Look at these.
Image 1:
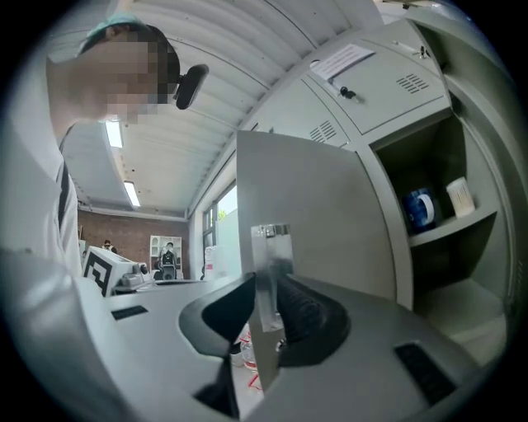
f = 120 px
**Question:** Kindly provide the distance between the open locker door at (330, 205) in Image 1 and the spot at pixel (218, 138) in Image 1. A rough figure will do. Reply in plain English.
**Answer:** The estimated distance from the spot at pixel (218, 138) in Image 1 to the open locker door at (330, 205) in Image 1 is 7 feet.

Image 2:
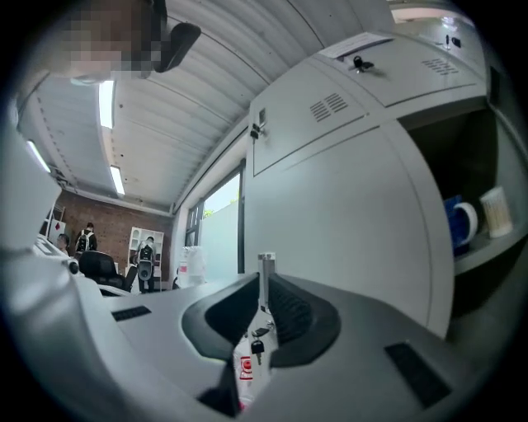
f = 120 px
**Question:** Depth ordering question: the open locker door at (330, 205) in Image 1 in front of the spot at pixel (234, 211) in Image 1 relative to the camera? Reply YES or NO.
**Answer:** YES

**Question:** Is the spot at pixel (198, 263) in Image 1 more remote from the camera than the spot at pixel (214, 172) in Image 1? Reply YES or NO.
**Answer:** YES

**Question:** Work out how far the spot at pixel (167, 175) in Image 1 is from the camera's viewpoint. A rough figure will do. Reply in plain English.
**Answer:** From where the picture was taken, the spot at pixel (167, 175) in Image 1 is about 7 feet away.

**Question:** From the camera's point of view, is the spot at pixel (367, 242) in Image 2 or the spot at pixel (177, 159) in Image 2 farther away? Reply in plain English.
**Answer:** Between the spot at pixel (177, 159) in Image 2 and the spot at pixel (367, 242) in Image 2, the greater distance from the camera belongs to the spot at pixel (177, 159) in Image 2.

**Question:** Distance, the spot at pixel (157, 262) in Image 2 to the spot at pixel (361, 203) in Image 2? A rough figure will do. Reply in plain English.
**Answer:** The direct distance between the spot at pixel (157, 262) in Image 2 and the spot at pixel (361, 203) in Image 2 works out to 15 feet.

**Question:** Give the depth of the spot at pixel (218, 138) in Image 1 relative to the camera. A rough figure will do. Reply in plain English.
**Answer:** Measured from the camera, the spot at pixel (218, 138) in Image 1 is 6 feet away.

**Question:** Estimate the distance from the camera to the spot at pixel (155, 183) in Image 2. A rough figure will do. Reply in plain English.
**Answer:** The spot at pixel (155, 183) in Image 2 sits 8 feet from the camera.

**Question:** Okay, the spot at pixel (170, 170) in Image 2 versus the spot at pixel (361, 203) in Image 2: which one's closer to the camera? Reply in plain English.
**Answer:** In the depth comparison of the spot at pixel (170, 170) in Image 2 and the spot at pixel (361, 203) in Image 2, the closer one is the spot at pixel (361, 203) in Image 2.

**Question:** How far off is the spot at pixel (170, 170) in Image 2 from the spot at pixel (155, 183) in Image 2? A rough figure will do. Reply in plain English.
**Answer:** As the crow flies, the spot at pixel (155, 183) in Image 2 to the spot at pixel (170, 170) in Image 2 is 3 feet.

